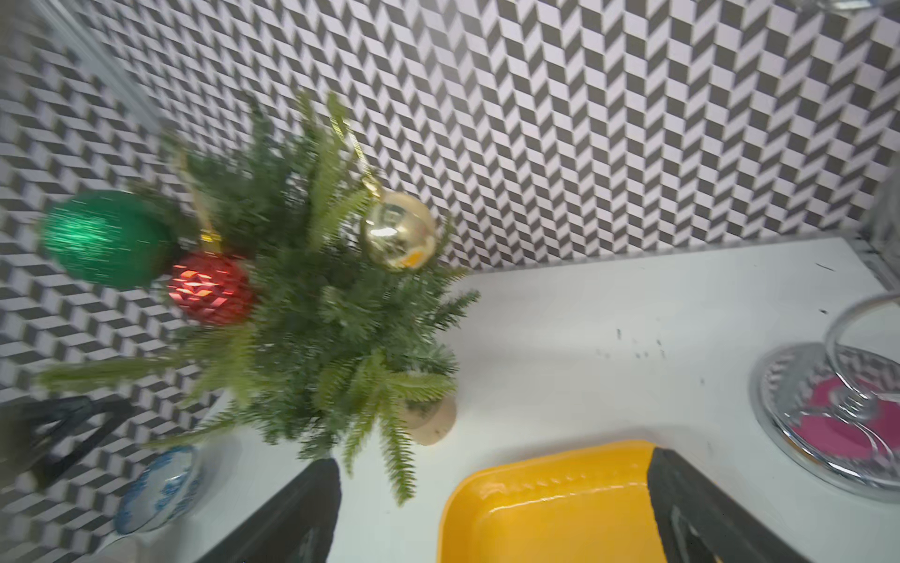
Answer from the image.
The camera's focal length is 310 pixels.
### How far into the scene is the yellow tray, counting from the camera? In centimeters, please. Return JSON.
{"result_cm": 33.9}

### Let's figure out how wide the gold bauble near <398, 224> is. In centimeters, please. Return JSON.
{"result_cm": 5.5}

### Camera-to-green bauble near <108, 239> range? In centimeters, please. Return JSON.
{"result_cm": 19.2}

### Between the gold bauble near <398, 224> and the green bauble near <108, 239>, how far is it? In centimeters, please. Return JSON.
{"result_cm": 17.5}

